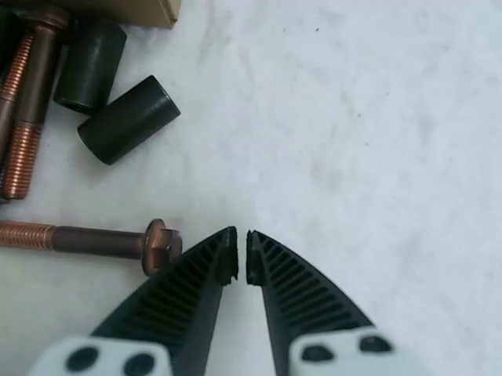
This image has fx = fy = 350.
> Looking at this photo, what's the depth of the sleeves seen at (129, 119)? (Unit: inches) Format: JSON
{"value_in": 5.2}
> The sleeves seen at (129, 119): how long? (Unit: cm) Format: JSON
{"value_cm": 3.5}
